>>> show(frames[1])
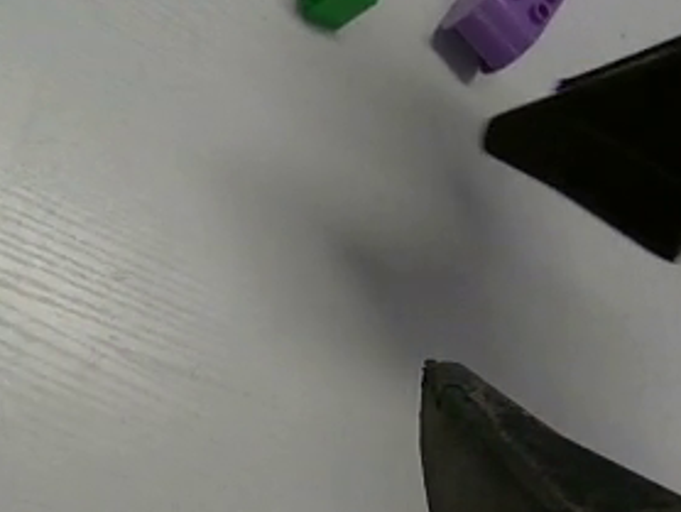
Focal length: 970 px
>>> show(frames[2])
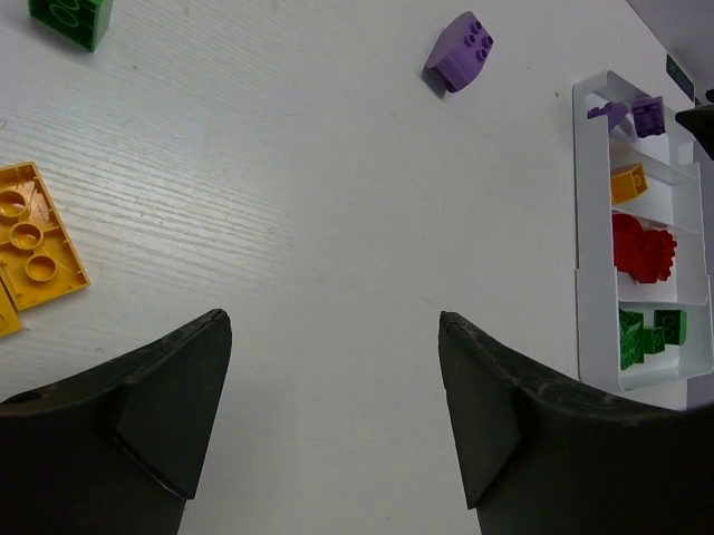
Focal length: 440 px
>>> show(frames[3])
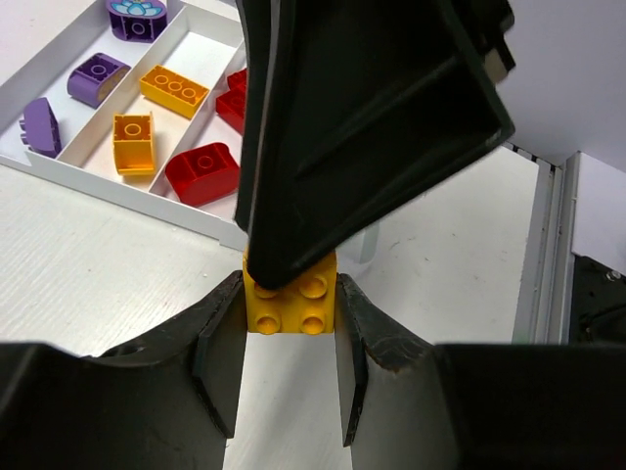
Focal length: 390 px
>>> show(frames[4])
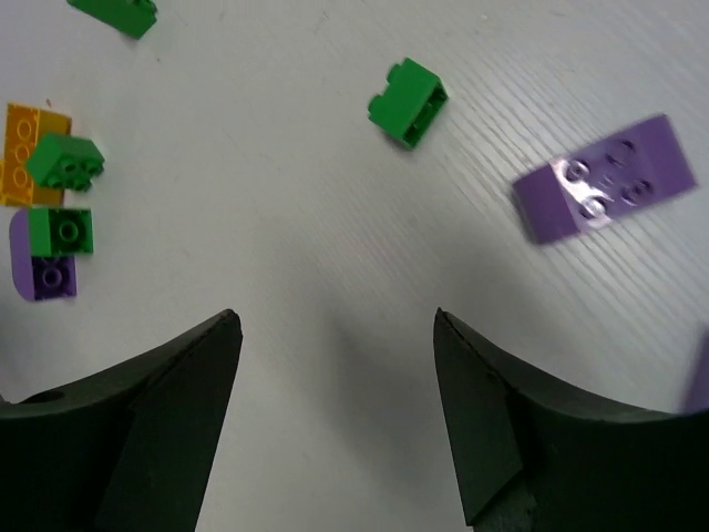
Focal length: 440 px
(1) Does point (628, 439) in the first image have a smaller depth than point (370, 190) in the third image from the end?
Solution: Nope
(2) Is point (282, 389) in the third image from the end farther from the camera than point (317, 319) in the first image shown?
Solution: Nope
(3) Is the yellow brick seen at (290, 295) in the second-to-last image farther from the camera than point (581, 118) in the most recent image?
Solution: Nope
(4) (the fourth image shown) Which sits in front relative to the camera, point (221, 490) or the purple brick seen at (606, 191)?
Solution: The purple brick seen at (606, 191)
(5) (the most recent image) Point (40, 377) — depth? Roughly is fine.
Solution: 0.34 metres
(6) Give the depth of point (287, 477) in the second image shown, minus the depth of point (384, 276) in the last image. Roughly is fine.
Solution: 0.05 metres
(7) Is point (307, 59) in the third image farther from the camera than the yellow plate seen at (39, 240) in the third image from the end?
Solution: Nope
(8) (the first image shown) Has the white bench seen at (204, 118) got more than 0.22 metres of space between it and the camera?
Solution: Yep
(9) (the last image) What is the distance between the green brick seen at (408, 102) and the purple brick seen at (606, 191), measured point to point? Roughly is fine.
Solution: 0.09 metres
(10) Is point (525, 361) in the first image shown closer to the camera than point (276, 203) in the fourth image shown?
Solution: Nope
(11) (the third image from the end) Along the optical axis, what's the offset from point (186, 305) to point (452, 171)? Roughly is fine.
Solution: 0.13 metres
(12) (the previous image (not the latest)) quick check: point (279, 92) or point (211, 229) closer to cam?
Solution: Point (279, 92)
